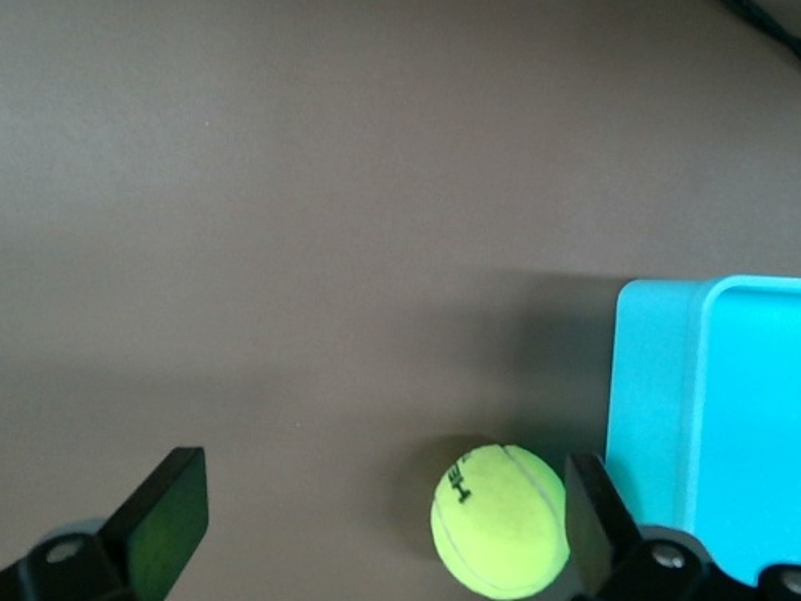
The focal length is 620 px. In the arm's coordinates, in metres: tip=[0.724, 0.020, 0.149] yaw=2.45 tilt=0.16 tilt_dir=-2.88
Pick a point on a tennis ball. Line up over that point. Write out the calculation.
Tennis ball: pixel (499, 520)
Where the gripper would land: (380, 365)
Offset right in the picture ≈ 0.046 m
Offset up in the picture ≈ -0.050 m
Picture right, in the arm's axes = (cos(yaw), sin(yaw)) = (cos(2.45), sin(2.45)) = (-0.770, 0.638)
Picture up, in the arm's axes = (-sin(yaw), cos(yaw)) = (-0.638, -0.770)
Move = offset right * picture right + offset up * picture up = 0.046 * (-0.770, 0.638) + (-0.050) * (-0.638, -0.770) = (-0.004, 0.068) m
Goal = tip + move = (0.724, 0.020) + (-0.004, 0.068) = (0.720, 0.088) m
Distance to move = sqrt((-0.004)^2 + 0.068^2) = 0.068 m
Lined up before the move (within 0.02 m)? 0.068 >= 0.02, so no
